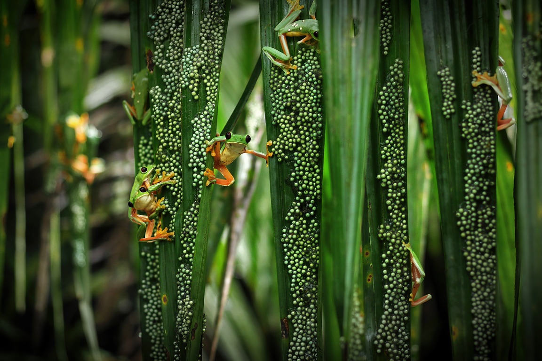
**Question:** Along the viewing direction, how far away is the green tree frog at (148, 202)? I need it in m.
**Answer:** 0.409 m.

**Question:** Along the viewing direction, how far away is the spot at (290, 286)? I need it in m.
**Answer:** 0.397 m.

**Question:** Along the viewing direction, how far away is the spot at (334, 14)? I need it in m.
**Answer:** 0.365 m.

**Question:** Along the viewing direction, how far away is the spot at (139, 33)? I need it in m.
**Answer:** 0.441 m.

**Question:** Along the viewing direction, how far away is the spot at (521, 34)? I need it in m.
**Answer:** 0.357 m.

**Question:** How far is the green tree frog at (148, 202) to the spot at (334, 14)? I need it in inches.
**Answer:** 8.2 in.

